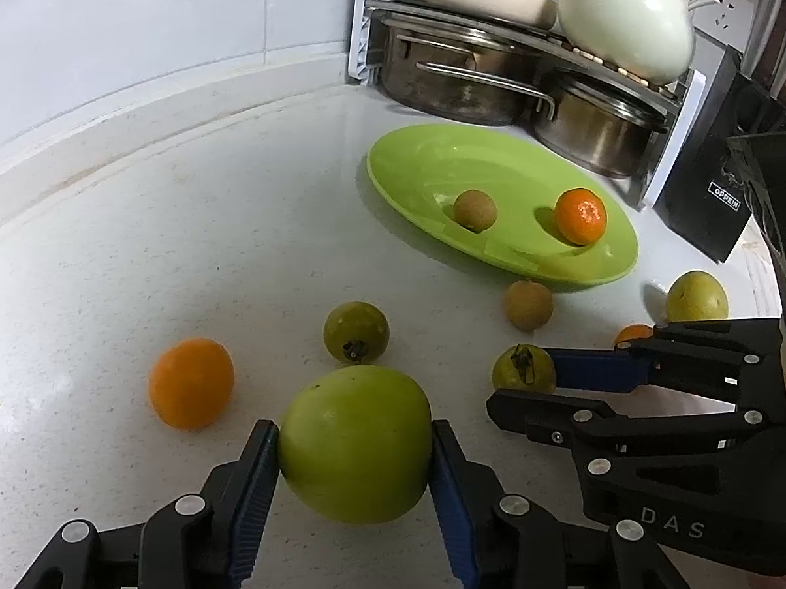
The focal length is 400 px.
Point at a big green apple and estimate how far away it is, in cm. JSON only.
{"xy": [356, 442], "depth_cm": 9.8}
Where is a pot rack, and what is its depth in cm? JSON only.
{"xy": [561, 50], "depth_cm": 28.1}
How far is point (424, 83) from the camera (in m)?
0.388
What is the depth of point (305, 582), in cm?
11.9
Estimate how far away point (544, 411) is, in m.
0.134
